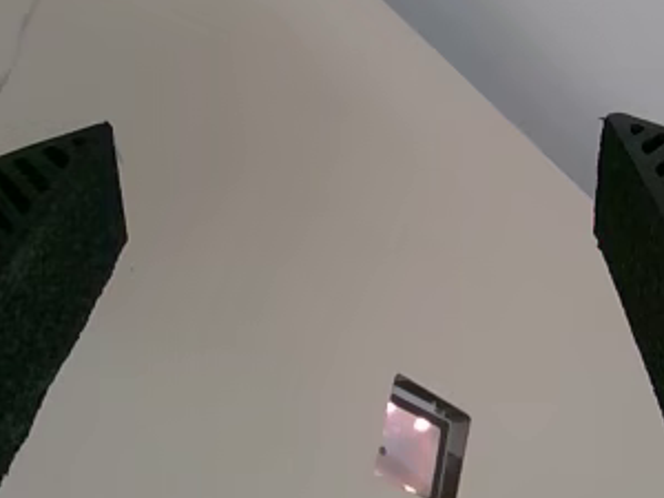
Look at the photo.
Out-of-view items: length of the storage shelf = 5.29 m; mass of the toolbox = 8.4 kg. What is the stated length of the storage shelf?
The stated length of the storage shelf is 5.29 m.
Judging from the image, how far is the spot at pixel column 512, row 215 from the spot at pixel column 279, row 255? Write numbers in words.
Twenty centimetres.
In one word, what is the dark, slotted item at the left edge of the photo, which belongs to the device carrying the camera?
Finger
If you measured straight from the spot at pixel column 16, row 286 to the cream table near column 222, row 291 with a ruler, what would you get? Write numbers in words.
Thirty centimetres.
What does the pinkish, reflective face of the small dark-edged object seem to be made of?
It seems to be made of glass or a glossy, transparent plastic.
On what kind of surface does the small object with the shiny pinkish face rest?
On a plain, pale surface
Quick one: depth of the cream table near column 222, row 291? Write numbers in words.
Forty centimetres.
